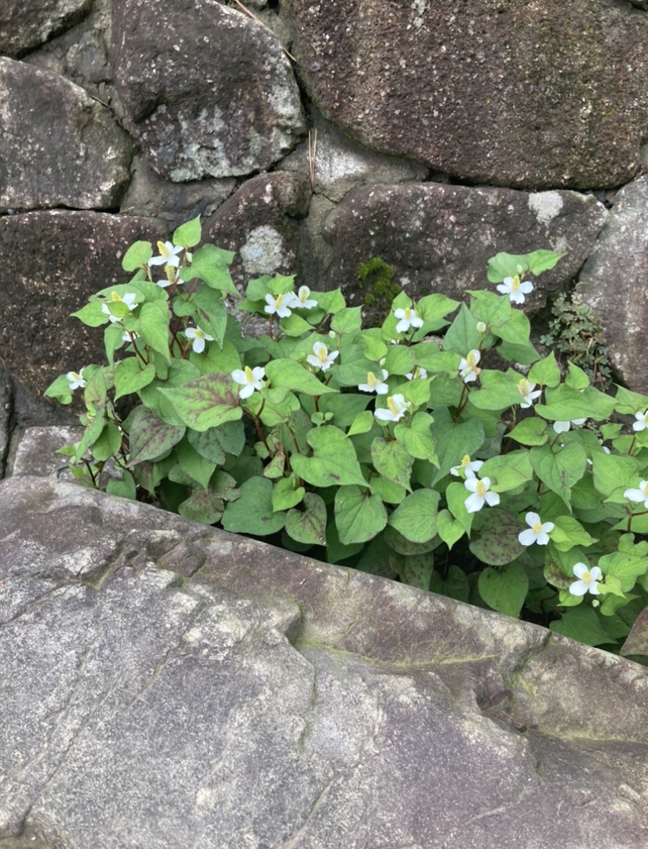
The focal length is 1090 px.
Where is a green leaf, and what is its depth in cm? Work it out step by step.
Position in the image: (205, 402)
Endpoints: (162, 394), (238, 403)
Size in pixels = √((238 − 162)² + (403 − 394)²) = 77 px
Physical size ≈ 6.6 cm
Distance = focal length × physical size ÷ size in pixels = 1090 × 6.6 ÷ 77 = 93.4 cm
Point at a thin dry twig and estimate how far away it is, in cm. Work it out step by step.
Position in the image: (312, 159)
Endpoints: (312, 190), (315, 129)
Size in pixels = √((315 − 312)² + (190 − 129)²) = 61 px
Physical size ≈ 6.3 cm
Distance = focal length × physical size ÷ size in pixels = 1090 × 6.3 ÷ 61 = 112.6 cm
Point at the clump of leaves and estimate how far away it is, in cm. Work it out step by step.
Position in the image: (579, 337)
Endpoints: (557, 298), (605, 384)
Size in pixels = √((605 − 557)² + (384 − 298)²) = 98 px
Physical size ≈ 10.4 cm
Distance = focal length × physical size ÷ size in pixels = 1090 × 10.4 ÷ 98 = 115.7 cm
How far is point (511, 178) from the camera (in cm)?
110.7
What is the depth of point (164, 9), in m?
1.073
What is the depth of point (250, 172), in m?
1.128
